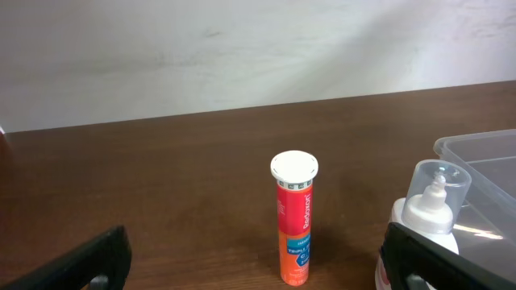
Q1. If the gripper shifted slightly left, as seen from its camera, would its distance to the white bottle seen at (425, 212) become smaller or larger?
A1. Larger

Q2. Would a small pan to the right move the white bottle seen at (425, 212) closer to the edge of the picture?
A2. No

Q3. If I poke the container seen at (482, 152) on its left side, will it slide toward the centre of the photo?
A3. No

